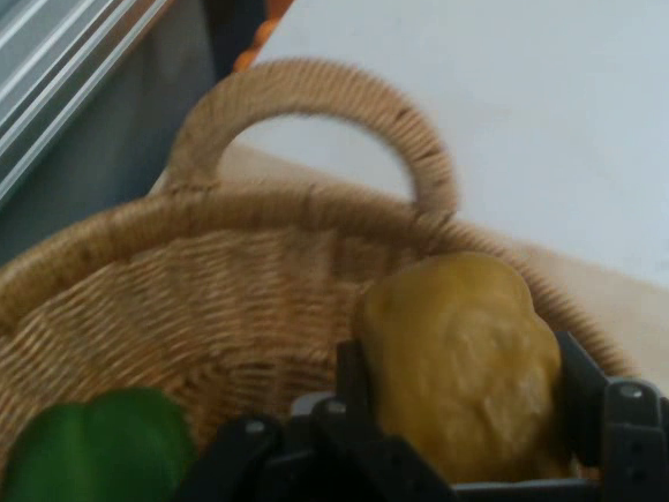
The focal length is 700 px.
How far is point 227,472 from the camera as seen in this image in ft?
0.386

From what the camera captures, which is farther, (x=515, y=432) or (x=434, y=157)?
(x=434, y=157)

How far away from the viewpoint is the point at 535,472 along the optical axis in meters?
0.151

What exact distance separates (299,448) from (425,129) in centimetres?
15.2

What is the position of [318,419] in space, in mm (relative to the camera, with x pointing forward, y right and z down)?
(133, -3, 32)

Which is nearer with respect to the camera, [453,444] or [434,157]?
[453,444]

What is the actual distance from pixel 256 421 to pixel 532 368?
0.065 m

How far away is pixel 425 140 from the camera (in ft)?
0.839

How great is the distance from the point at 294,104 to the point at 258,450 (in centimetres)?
15.5

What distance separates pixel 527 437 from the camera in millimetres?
152

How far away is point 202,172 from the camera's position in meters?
0.265

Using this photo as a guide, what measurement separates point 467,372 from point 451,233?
113mm

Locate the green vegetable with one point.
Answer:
(90, 465)

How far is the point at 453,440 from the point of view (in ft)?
0.495

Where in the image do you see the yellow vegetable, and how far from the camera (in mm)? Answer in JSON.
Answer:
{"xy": [455, 360], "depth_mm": 157}

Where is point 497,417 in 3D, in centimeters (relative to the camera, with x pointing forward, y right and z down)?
(15.2, 3.5, 3.6)

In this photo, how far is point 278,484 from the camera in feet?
0.421

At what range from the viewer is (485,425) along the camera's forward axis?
15.2 cm
